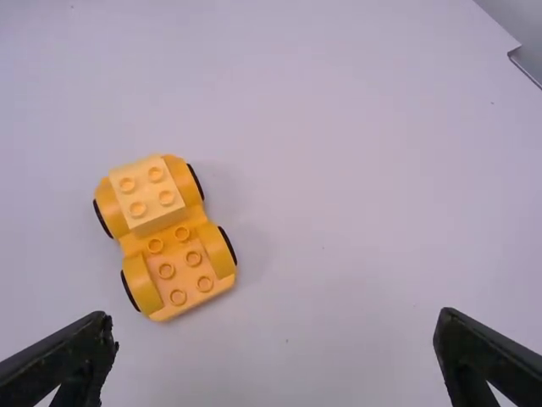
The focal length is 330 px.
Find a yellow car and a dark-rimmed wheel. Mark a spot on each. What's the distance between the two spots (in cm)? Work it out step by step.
Yellow car: pixel (179, 262), depth ~ 18.7 cm
Dark-rimmed wheel: pixel (124, 284), depth ~ 17.4 cm
Difference across the image ~ 2.7 cm
Depth difference = 18.7 - 17.4 = 1.3 cm
Distance = sqrt(difference across the image**2 + depth difference**2) = sqrt(2.7**2 + 1.3**2) = 3.0 cm
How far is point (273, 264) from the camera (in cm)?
21.3
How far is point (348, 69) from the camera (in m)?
0.291
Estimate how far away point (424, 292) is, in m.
0.218
